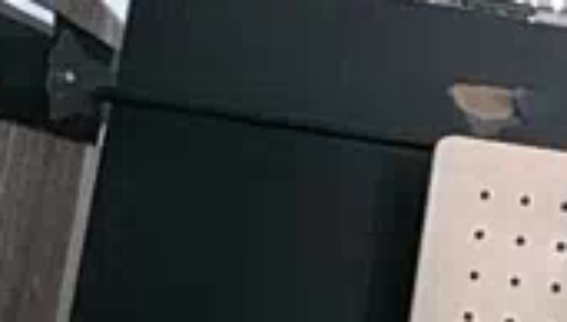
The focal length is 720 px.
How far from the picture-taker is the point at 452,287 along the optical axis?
0.56 metres

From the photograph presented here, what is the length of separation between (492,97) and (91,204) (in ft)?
1.17

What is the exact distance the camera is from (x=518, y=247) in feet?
1.83

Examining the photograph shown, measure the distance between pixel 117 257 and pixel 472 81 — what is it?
1.109ft

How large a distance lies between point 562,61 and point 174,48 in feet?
1.13

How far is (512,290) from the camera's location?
21.71 inches

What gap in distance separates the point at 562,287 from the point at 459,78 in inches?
7.97

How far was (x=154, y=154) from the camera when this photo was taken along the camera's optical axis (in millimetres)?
621

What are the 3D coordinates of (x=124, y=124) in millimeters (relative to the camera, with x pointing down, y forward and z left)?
(-30, 629, 132)

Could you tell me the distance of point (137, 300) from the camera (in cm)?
59.3

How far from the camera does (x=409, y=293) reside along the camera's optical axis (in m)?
0.58

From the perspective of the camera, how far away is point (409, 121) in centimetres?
61.9

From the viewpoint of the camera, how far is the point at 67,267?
65.0 centimetres

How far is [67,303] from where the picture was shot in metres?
0.65

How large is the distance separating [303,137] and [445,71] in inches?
5.52

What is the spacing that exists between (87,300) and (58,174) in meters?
0.11

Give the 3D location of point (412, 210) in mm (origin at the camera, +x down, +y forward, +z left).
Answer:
(42, 597, -110)

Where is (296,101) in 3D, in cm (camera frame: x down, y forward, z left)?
(-5.1, 62.8, -1.3)
